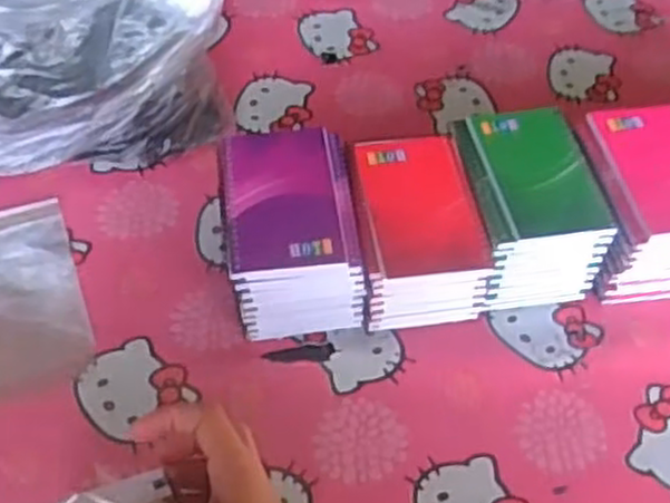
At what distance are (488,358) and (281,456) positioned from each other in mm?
178

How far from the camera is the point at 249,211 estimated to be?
620 mm

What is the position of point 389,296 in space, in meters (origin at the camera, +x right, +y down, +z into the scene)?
(0.041, 0.033, 0.647)

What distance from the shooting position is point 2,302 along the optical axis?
2.233 feet

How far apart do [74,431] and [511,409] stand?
12.56 inches

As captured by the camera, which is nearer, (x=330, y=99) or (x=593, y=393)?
(x=593, y=393)

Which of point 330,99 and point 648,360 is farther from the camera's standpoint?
point 330,99

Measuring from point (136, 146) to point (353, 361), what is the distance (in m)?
0.279

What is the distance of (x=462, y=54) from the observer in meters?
0.886

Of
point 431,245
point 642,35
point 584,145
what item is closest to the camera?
point 431,245

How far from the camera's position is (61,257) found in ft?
2.330

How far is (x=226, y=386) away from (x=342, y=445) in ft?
0.319

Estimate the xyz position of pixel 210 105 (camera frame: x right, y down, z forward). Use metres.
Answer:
(-0.115, -0.135, 0.792)

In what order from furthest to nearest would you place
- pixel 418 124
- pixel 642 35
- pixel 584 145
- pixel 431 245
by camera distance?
pixel 642 35 → pixel 418 124 → pixel 584 145 → pixel 431 245

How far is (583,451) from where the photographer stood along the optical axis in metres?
0.625

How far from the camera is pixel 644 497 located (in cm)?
60.5

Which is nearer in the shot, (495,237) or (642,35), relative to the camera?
(495,237)

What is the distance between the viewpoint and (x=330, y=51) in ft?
2.889

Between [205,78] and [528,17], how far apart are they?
0.376 meters

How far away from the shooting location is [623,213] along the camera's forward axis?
0.651m

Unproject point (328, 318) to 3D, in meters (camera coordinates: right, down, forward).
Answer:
(-0.005, 0.051, 0.664)

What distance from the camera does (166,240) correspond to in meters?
0.726

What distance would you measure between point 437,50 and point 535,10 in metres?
0.143
